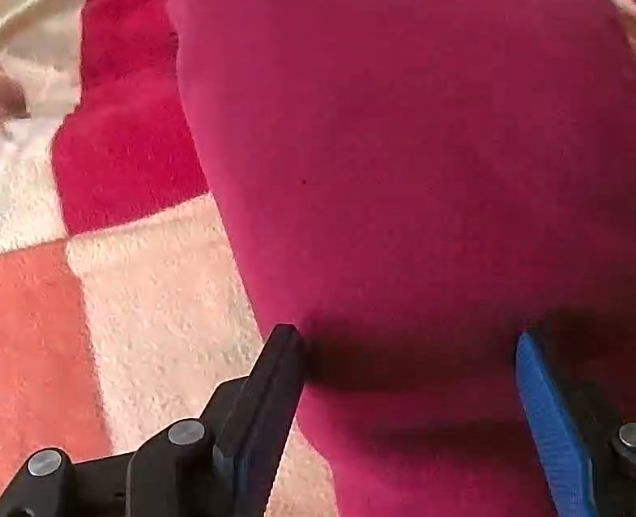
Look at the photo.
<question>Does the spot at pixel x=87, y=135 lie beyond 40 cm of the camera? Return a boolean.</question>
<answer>false</answer>
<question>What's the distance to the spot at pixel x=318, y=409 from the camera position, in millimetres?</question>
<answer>132</answer>
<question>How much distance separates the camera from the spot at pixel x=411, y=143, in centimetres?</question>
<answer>14.0</answer>
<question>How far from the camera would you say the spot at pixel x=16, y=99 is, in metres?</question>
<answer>0.295</answer>
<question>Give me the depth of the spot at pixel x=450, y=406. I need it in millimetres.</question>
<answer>123</answer>
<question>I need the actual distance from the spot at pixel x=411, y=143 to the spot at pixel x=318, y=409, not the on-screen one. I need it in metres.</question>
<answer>0.080</answer>
